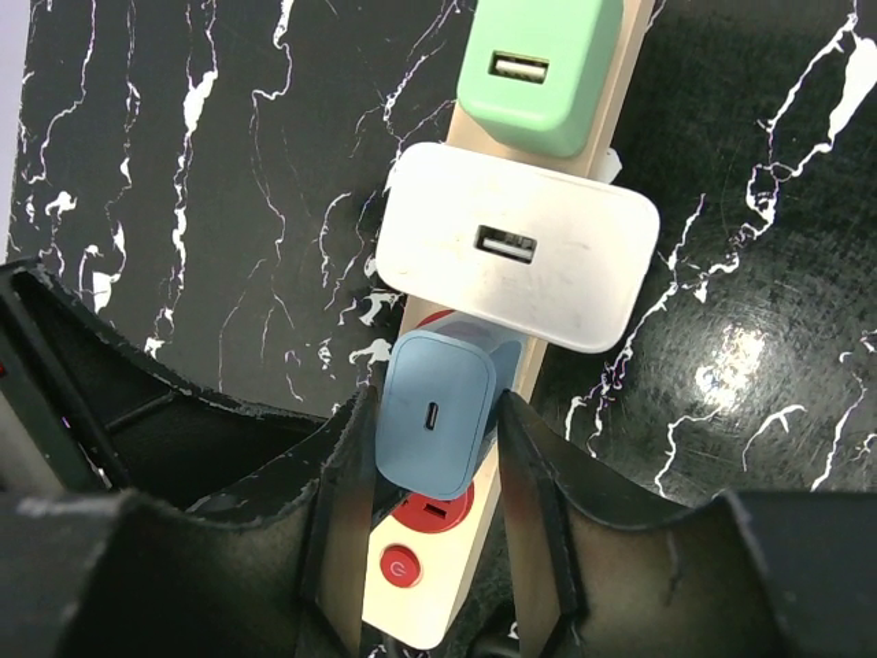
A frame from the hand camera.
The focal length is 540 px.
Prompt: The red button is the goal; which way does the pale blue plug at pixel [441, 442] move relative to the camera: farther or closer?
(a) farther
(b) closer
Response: (a)

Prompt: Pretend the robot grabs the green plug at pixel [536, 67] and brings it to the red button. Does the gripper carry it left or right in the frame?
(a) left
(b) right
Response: (a)

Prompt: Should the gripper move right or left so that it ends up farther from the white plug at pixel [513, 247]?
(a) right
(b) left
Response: (b)

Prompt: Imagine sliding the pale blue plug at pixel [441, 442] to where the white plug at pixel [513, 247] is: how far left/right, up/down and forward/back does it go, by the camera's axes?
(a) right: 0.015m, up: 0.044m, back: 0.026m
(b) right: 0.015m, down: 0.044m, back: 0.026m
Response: (a)

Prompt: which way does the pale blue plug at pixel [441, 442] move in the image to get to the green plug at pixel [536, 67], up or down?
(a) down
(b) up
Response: (b)

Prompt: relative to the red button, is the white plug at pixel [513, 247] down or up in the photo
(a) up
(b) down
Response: (a)

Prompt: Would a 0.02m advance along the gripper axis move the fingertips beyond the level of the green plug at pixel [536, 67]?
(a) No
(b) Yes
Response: (a)

